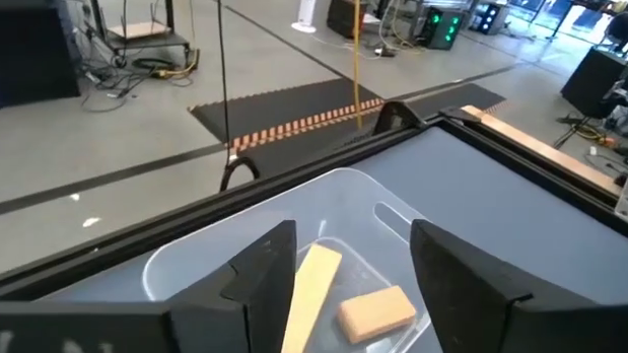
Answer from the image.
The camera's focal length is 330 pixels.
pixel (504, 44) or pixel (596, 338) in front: pixel (596, 338)
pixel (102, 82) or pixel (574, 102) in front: pixel (102, 82)
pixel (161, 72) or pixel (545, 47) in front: pixel (161, 72)
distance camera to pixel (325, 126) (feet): 7.1
